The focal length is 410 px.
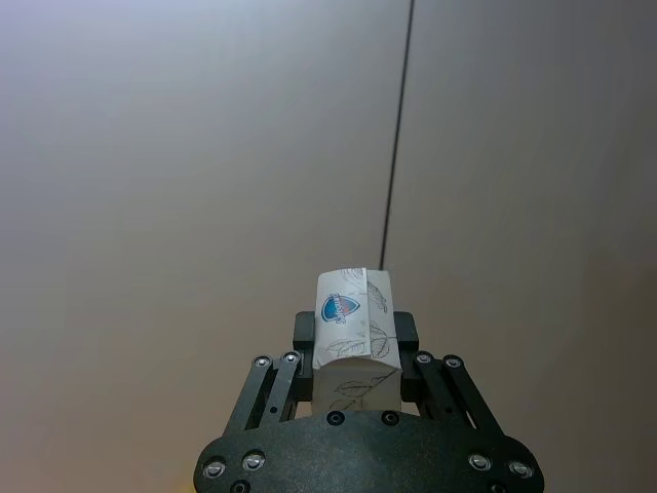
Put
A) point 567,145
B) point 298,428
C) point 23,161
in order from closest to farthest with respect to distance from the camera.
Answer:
point 298,428 → point 23,161 → point 567,145

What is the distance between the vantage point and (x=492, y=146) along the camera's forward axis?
19.29 inches

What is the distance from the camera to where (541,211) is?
48.9 centimetres

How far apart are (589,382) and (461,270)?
20.7 centimetres

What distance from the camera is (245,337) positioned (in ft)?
1.482

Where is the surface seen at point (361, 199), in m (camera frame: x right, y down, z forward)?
(0.037, -0.055, 0.473)

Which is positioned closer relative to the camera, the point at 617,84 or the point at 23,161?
the point at 23,161

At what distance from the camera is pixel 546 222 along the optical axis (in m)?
0.488

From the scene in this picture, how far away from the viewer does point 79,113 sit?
0.452 metres

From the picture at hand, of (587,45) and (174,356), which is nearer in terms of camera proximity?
(174,356)

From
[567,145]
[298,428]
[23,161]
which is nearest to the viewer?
[298,428]

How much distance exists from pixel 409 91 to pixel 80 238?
0.414 meters

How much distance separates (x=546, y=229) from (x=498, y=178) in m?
0.086

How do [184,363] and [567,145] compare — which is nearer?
[184,363]

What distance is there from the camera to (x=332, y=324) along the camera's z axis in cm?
16.0

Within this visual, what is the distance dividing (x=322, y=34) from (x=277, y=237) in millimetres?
252

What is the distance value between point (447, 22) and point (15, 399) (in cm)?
65.6

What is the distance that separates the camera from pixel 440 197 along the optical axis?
18.93 inches

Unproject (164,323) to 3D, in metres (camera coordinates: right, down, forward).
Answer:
(-0.183, 0.085, 0.445)

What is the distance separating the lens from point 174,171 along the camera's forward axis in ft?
1.499

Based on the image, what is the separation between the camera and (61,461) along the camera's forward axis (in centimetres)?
42.7

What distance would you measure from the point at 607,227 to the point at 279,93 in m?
0.431

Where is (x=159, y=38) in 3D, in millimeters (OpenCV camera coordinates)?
(-199, -242, 466)
